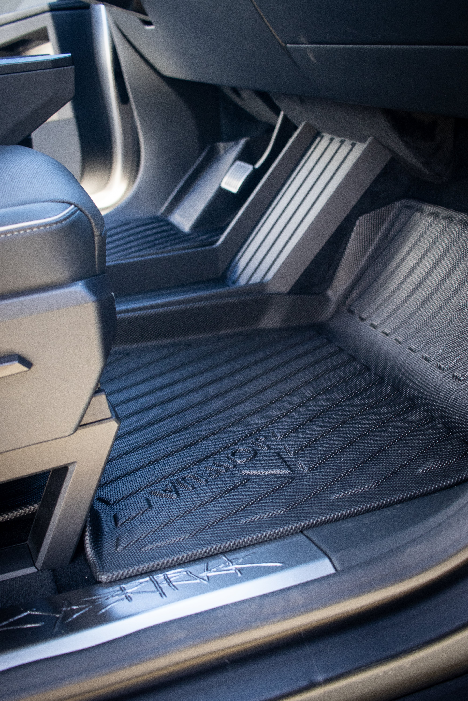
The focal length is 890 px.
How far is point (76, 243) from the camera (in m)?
1.302
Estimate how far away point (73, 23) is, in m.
2.218
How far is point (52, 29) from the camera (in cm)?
219.7
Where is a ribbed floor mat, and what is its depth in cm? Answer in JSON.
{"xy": [152, 237], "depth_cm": 216.9}
